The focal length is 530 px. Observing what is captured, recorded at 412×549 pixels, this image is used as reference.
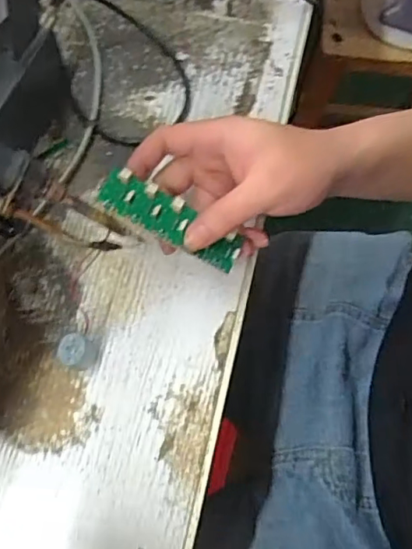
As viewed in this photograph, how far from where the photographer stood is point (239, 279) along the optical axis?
0.379 metres

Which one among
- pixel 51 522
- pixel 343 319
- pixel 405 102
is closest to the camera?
pixel 51 522

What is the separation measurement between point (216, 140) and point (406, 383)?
0.787ft

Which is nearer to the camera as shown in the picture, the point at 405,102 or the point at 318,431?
the point at 318,431

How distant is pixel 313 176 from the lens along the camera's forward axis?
1.102ft

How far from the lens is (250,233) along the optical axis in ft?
1.188

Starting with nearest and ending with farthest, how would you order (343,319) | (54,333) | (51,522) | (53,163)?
(51,522), (54,333), (53,163), (343,319)

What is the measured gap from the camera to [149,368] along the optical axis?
1.167 feet

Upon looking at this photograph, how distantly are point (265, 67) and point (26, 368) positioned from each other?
11.99 inches

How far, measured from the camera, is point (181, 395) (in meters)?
0.351

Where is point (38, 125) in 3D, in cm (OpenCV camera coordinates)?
(-13.4, -11.9, 40.8)

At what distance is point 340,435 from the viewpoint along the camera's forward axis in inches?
16.91

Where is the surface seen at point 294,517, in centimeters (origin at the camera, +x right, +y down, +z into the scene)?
(7.0, 20.0, 44.0)

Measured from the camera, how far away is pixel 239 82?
43.7 cm

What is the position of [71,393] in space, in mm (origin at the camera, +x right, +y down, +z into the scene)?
(-92, 80, 346)

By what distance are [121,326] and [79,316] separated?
1.24 inches

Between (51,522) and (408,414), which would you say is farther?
(408,414)

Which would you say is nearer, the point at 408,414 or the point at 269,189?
the point at 269,189

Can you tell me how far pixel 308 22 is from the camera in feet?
1.483

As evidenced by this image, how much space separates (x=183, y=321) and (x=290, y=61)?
0.236m

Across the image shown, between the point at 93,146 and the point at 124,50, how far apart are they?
3.87 inches

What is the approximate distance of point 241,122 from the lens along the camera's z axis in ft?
1.118

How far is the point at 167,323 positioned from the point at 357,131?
0.183m
